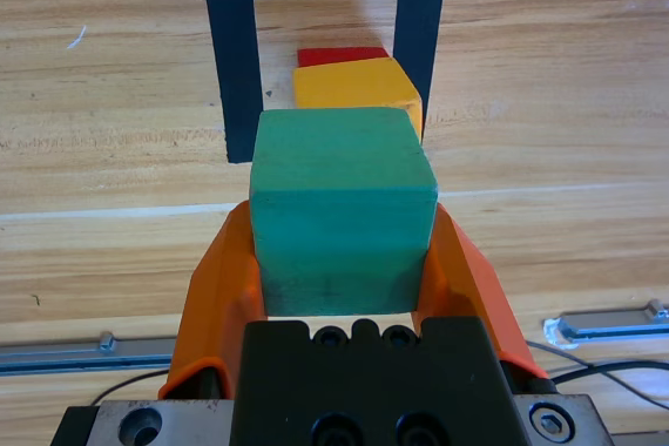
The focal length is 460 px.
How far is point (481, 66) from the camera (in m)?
0.219
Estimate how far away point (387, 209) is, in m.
0.100
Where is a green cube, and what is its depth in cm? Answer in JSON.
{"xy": [340, 205], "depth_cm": 10.0}
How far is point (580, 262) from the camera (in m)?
0.301
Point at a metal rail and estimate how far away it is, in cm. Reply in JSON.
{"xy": [613, 325], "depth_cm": 32.2}
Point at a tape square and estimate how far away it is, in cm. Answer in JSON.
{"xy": [236, 44], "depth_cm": 20.7}
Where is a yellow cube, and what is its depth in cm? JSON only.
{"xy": [353, 86], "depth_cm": 15.5}
